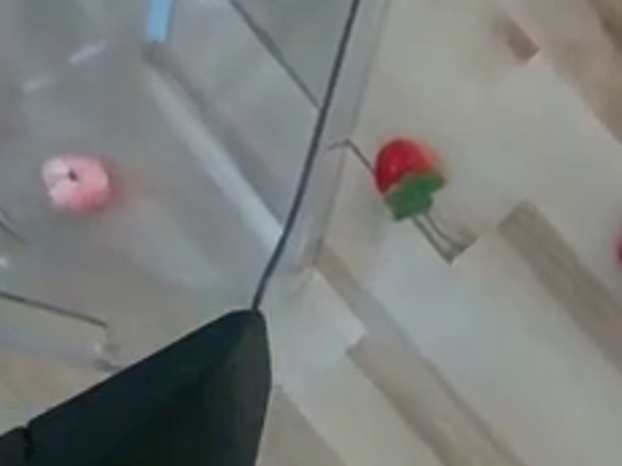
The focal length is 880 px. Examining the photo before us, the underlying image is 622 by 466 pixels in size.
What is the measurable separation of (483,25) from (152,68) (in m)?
0.143

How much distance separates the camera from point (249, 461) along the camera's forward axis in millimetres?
102

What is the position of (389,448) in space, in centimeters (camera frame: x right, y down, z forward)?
(3.4, 9.0, 37.0)

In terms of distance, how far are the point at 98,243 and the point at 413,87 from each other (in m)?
0.150

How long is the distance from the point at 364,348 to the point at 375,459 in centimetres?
4.6

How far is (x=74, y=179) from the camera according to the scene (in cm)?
38.9

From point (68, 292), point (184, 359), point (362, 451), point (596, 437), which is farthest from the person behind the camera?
point (68, 292)

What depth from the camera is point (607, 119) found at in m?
0.349

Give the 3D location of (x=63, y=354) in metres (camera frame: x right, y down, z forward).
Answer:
(-0.102, 0.051, 0.404)

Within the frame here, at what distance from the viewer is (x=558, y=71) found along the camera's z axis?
13.92 inches

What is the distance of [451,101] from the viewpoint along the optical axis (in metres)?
0.365

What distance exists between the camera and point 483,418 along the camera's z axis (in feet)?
1.185

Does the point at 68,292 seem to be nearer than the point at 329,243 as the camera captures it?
No

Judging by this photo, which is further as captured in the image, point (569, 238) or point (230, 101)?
point (230, 101)

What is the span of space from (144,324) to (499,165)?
165 millimetres

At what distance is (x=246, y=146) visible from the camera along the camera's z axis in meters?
0.385

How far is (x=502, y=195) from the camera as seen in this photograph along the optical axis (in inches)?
14.15

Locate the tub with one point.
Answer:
(321, 39)
